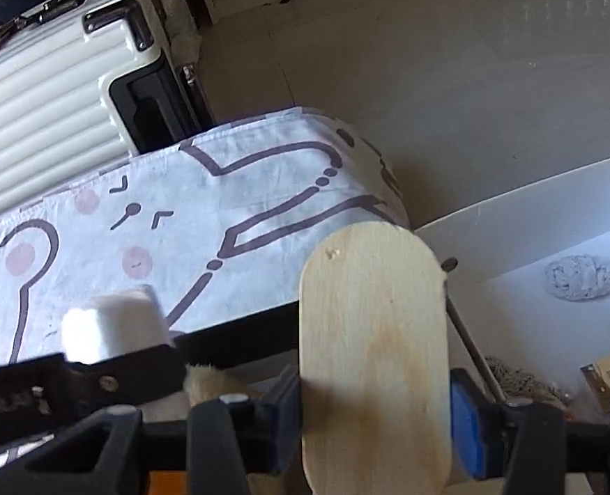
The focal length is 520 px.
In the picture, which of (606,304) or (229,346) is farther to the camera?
(606,304)

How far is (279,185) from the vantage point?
0.420m

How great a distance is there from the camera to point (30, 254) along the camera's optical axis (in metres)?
0.452

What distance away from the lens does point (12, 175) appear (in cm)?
51.2

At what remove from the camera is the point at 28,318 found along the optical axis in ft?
1.326

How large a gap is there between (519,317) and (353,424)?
0.399 m

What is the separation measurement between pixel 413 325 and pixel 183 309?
10.53 inches

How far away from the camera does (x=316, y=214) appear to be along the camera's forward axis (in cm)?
39.2

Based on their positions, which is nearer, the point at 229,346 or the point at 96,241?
the point at 229,346

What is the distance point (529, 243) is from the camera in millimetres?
495

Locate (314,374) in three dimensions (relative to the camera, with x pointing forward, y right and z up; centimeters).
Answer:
(13.0, 0.2, -3.2)

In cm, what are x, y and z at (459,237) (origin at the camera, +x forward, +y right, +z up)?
(48.3, 14.8, 1.0)

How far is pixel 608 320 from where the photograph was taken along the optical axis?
437 mm

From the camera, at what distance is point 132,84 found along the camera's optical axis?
0.482 meters

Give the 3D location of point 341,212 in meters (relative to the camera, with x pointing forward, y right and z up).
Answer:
(0.390, 0.028, 0.026)

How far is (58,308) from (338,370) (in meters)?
0.349

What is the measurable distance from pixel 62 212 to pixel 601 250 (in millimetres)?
559

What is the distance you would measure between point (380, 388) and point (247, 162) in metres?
0.344

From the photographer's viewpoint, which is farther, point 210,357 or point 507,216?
point 507,216

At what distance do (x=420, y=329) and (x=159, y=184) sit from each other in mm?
375

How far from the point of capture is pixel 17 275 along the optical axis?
0.440 metres
